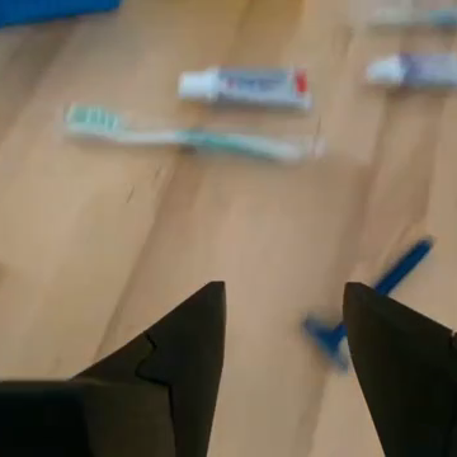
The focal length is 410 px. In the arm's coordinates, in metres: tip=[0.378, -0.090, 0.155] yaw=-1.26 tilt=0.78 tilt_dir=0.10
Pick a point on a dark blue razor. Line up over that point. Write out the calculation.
Dark blue razor: pixel (403, 265)
Going straight down, the gripper lands at: (215, 362)
Gap right in the image ≈ 0.125 m
Gap up in the image ≈ 0.064 m
Image right, in the arm's axes = (cos(yaw), sin(yaw)) = (cos(-1.26), sin(-1.26)) = (0.306, -0.952)
Image up, in the arm's axes = (-sin(yaw), cos(yaw)) = (0.952, 0.306)
Move = gap right * image right + gap up * image up = 0.125 * (0.306, -0.952) + 0.064 * (0.952, 0.306) = (0.099, -0.099) m
Target = tip + move = (0.378, -0.090) + (0.099, -0.099) = (0.477, -0.189) m
Distance to move = sqrt(0.099^2 + (-0.099)^2) = 0.140 m
Already lined up (within 0.02 m)? 0.140 >= 0.02, so no
